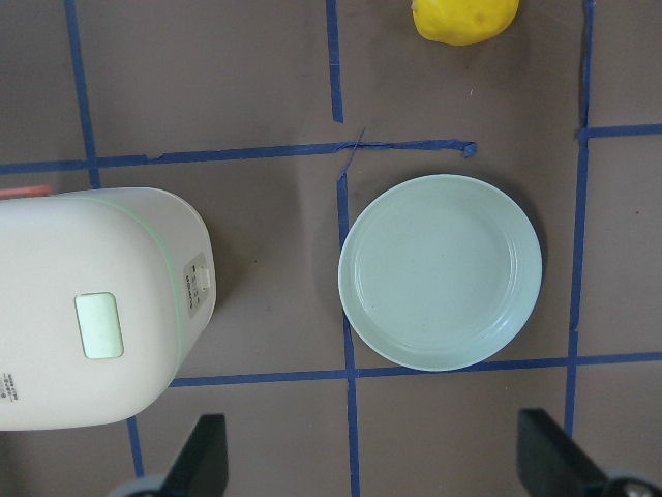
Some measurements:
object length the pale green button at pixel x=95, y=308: 0.04 metres
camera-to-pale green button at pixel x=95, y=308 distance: 0.31 metres
